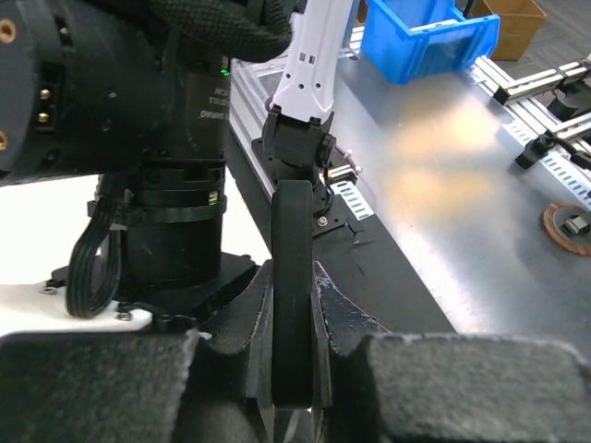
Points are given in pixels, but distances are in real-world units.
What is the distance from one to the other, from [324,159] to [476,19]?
0.469 m

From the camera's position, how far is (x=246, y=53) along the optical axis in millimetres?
138

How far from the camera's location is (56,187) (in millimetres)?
512

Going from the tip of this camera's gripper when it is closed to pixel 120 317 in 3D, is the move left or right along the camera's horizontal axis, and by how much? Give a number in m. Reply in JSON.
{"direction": "left", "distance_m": 0.064}

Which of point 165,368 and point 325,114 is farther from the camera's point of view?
point 325,114

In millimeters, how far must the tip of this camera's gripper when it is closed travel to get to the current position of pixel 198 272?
47

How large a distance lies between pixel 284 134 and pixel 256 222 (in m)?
0.141

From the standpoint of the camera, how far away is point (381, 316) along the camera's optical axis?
17.93 inches

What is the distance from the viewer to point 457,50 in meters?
0.709

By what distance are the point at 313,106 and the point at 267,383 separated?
360mm

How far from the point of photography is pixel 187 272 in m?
0.162

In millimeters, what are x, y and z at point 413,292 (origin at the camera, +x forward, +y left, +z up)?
(477, -152, -85)

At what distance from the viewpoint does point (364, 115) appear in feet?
2.157

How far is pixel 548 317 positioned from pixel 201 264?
503mm

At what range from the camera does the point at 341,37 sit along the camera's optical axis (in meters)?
0.373

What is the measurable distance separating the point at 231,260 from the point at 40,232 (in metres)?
0.414

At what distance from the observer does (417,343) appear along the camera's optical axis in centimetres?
3.4

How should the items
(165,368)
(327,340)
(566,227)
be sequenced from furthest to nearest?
(566,227) > (327,340) > (165,368)

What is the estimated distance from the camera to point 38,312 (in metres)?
0.118

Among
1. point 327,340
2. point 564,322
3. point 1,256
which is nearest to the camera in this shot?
point 327,340

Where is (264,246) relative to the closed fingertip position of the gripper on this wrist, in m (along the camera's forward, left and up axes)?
(0.348, 0.044, -0.010)

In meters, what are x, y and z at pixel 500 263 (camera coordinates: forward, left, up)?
(0.517, -0.291, -0.052)

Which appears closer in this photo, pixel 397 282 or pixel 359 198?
pixel 397 282

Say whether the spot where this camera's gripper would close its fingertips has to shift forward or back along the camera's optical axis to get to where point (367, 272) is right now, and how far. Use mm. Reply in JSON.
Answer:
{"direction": "forward", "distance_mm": 335}

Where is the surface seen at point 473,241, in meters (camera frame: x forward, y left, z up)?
(0.532, -0.259, -0.021)

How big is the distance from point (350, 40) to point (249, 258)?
0.717 m

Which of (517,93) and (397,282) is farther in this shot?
(517,93)
